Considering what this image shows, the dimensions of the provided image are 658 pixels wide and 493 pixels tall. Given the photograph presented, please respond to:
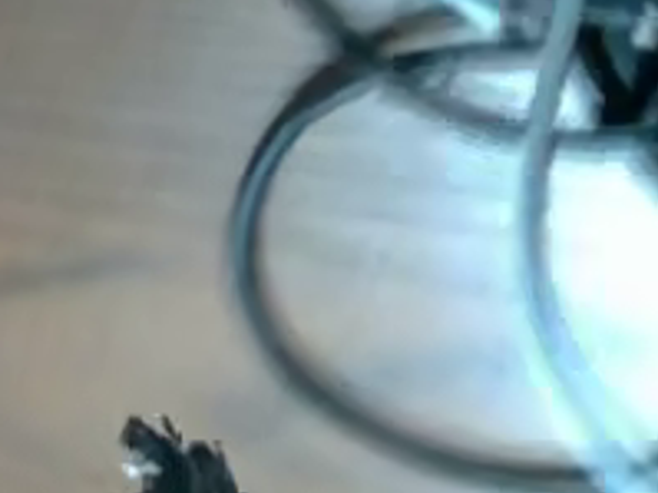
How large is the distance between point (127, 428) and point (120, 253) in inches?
2.11

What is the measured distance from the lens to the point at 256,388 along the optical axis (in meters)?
0.246

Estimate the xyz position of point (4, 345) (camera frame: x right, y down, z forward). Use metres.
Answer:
(-0.070, 0.021, 0.270)

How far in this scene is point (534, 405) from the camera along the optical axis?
21.5 cm

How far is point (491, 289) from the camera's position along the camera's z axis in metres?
0.201

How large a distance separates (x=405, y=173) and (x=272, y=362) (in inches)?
2.51

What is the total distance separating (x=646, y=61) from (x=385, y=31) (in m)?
0.047

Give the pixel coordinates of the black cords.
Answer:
(249, 233)

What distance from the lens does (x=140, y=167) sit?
0.216 metres

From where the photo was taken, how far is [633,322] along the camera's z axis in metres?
0.191

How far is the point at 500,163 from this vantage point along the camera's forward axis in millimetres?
181

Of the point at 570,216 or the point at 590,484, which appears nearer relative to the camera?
the point at 570,216

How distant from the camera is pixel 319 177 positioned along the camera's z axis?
0.200 metres

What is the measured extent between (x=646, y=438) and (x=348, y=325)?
0.207 feet

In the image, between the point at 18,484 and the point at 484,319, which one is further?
the point at 18,484

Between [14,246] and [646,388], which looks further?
[14,246]

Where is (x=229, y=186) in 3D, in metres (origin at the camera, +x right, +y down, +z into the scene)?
(-0.017, -0.011, 0.210)

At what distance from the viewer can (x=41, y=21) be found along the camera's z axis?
203 millimetres
